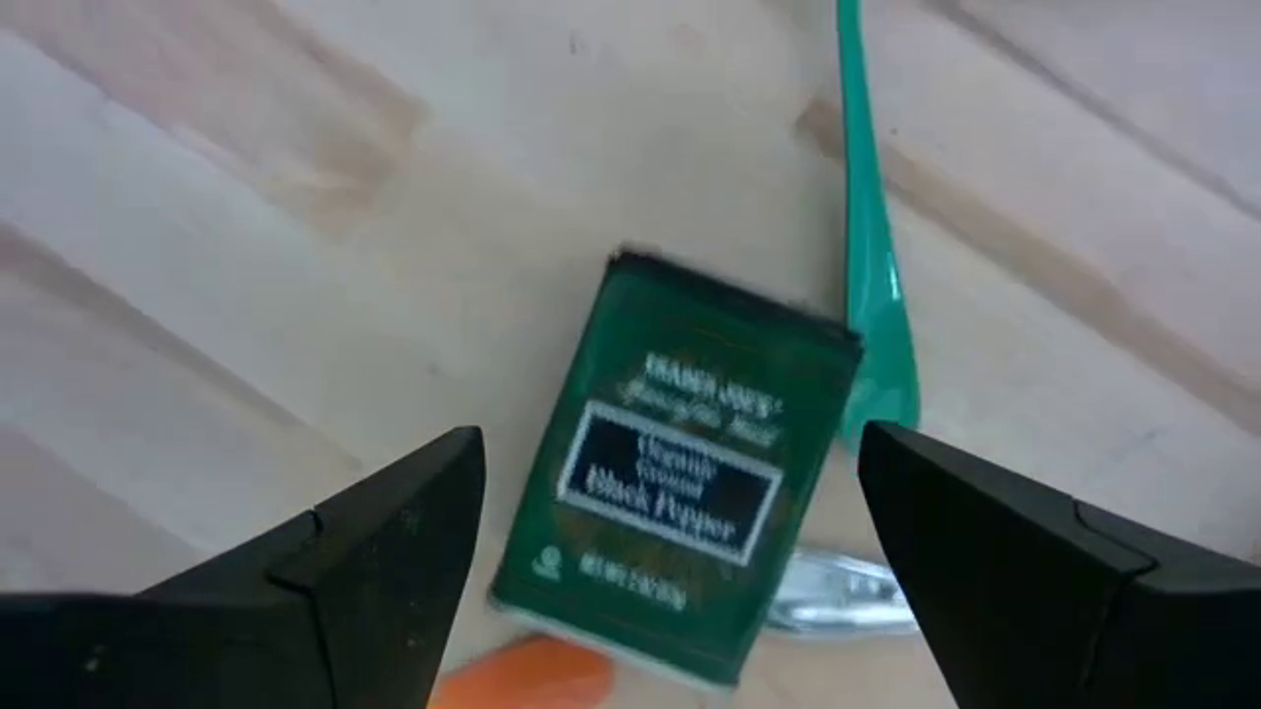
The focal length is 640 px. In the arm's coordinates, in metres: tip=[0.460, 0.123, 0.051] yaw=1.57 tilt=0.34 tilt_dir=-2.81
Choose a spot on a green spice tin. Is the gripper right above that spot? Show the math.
Green spice tin: at (712, 373)
Where the gripper would land: (691, 436)
Offset right in the image ≈ 0.004 m
Offset up in the image ≈ 0.013 m
Image right, in the arm's axes = (cos(yaw), sin(yaw)) = (cos(1.57), sin(1.57)) = (0.001, 1.000)
Image up, in the arm's axes = (-sin(yaw), cos(yaw)) = (-1.000, 0.001)
Move = offset right · image right + offset up · image up = 0.004 · (0.001, 1.000) + 0.013 · (-1.000, 0.001) = (-0.013, 0.004) m
Target = tip + move = (0.460, 0.123) + (-0.013, 0.004) = (0.447, 0.127) m
Distance to move = √((-0.013)² + 0.004²) = 0.014 m
Lined up (within 0.02 m)? 0.014 < 0.02, so yes
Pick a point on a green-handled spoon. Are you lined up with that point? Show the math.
Green-handled spoon: at (881, 394)
Where the gripper would land: (691, 436)
Offset right in the image ≈ 0.046 m
Offset up in the image ≈ 0.006 m
Image right, in the arm's axes = (cos(yaw), sin(yaw)) = (cos(1.57), sin(1.57)) = (0.001, 1.000)
Image up, in the arm's axes = (-sin(yaw), cos(yaw)) = (-1.000, 0.001)
Move = offset right · image right + offset up · image up = 0.046 · (0.001, 1.000) + 0.006 · (-1.000, 0.001) = (-0.006, 0.046) m
Target = tip + move = (0.460, 0.123) + (-0.006, 0.046) = (0.454, 0.169) m
Distance to move = √((-0.006)² + 0.046²) = 0.046 m
Lined up (within 0.02 m)? 0.046 ≥ 0.02, so no
